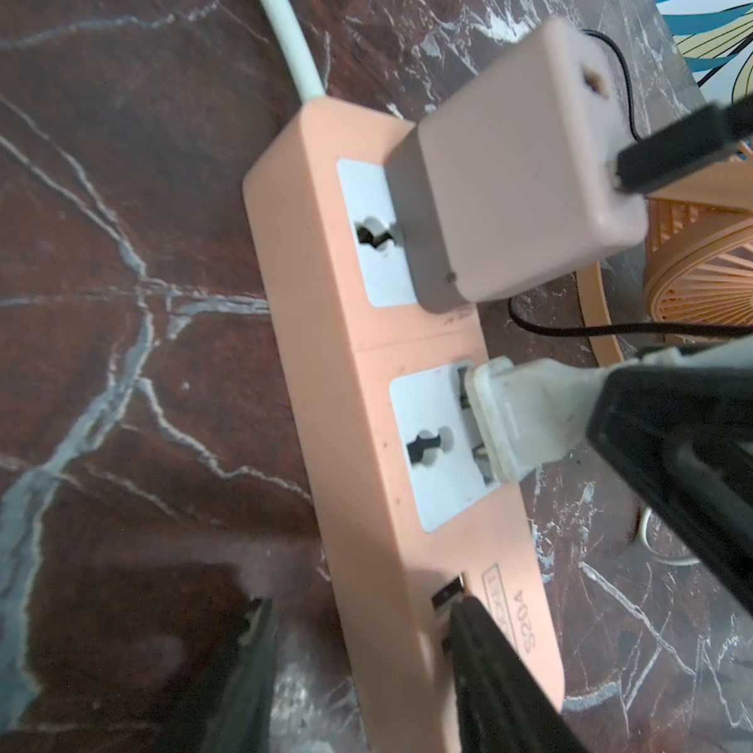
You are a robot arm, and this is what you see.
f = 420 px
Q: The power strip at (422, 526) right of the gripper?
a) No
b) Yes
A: b
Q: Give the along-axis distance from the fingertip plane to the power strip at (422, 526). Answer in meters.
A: 0.008 m
